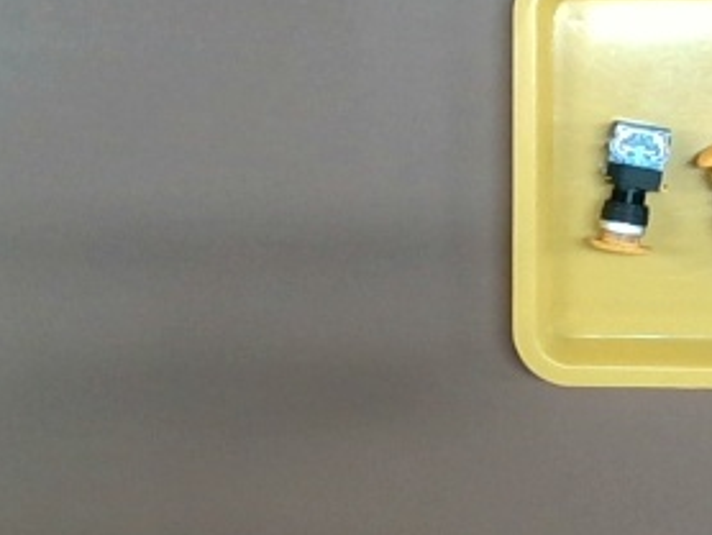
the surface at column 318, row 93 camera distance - 63.2 centimeters
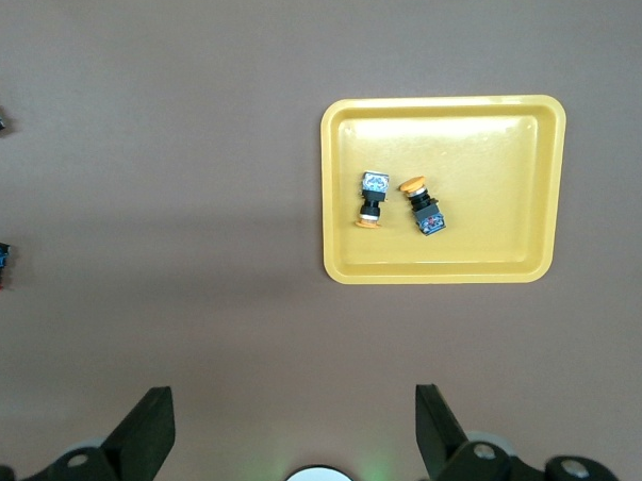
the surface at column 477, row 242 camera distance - 62.5 centimeters
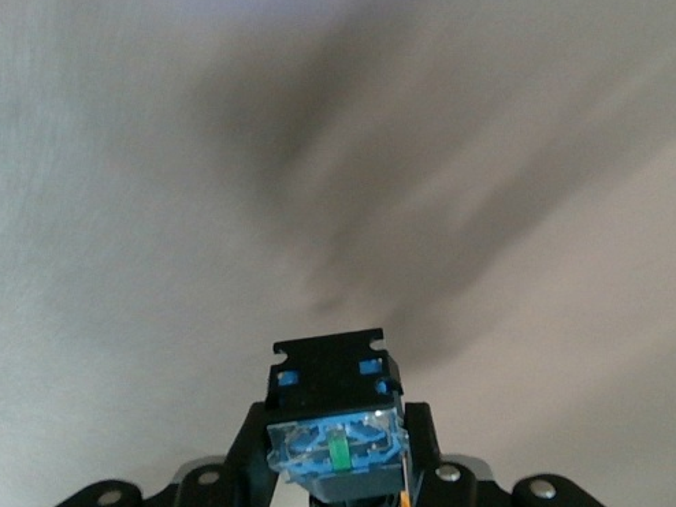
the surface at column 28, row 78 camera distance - 13.0 centimeters
